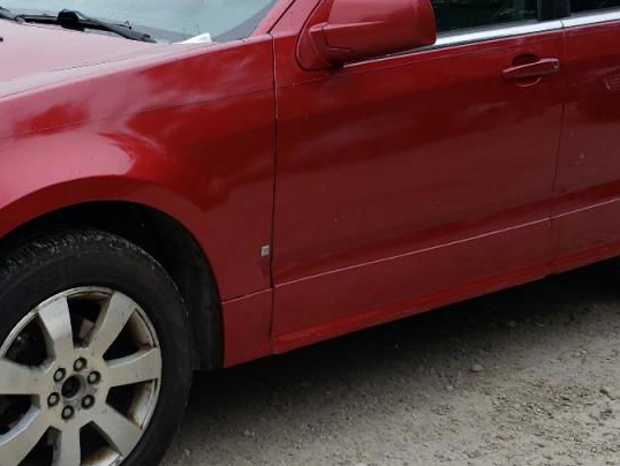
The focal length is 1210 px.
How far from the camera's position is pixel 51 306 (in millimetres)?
2948

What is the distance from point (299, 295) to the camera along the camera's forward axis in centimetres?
359

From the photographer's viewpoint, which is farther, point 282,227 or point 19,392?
point 282,227

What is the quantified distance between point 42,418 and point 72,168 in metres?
0.63

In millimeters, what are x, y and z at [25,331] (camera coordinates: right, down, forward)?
(-710, 248, 2979)

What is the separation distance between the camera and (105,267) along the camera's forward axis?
9.92 ft

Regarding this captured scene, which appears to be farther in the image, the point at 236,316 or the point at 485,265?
the point at 485,265

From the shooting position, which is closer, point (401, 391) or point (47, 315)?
point (47, 315)

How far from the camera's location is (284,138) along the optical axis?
342cm

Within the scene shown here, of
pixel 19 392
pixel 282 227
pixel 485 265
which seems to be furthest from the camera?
pixel 485 265

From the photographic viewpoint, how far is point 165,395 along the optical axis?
128 inches

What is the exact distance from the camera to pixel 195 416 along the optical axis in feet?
12.9

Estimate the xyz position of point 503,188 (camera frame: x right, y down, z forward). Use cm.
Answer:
(63, -15, 411)

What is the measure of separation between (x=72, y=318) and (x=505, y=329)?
2.30 m

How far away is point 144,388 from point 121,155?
25.4 inches

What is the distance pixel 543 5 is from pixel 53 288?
7.06 ft

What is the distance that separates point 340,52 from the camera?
3.46 meters

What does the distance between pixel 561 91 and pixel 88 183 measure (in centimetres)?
192

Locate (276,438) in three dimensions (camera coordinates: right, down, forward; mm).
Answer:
(-109, 643, 3813)

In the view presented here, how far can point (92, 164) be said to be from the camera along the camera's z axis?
2.98m

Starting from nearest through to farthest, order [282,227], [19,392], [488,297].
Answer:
1. [19,392]
2. [282,227]
3. [488,297]

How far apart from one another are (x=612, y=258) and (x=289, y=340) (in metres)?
2.14

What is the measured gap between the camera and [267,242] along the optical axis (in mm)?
3448
